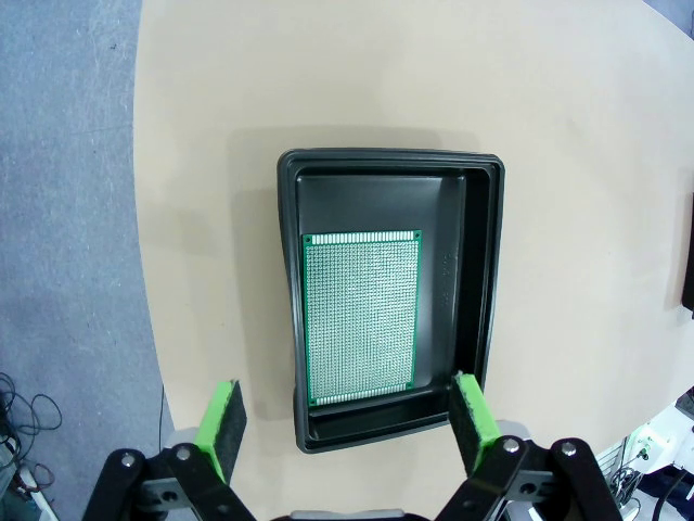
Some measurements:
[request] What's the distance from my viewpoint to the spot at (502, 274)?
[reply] 28.8cm
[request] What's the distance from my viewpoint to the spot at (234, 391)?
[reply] 13.5cm
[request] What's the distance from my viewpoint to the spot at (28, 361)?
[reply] 94.9cm
